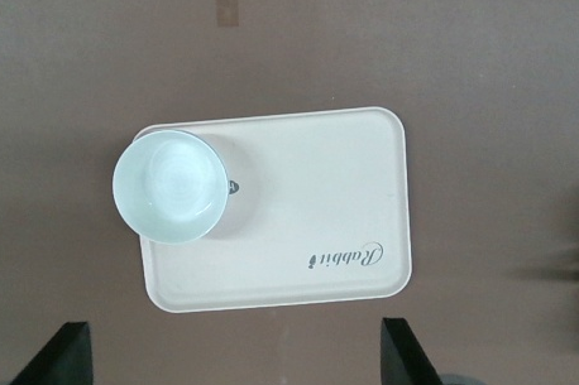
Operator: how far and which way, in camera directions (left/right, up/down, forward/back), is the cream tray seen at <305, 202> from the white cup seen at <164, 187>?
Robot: Right: 0.157 m, then down: 0.018 m, then forward: 0.014 m.
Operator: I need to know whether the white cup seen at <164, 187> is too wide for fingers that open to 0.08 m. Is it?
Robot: Yes.
